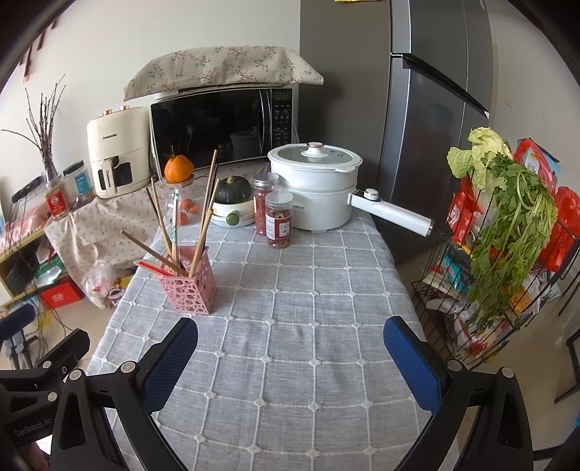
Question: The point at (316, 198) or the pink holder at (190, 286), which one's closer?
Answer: pink holder at (190, 286)

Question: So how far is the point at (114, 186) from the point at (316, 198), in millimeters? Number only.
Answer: 591

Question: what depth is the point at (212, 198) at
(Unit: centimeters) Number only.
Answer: 31

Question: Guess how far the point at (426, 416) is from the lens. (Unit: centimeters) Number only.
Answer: 21

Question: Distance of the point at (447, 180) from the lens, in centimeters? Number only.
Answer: 73

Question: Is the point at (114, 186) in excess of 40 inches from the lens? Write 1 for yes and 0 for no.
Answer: 0

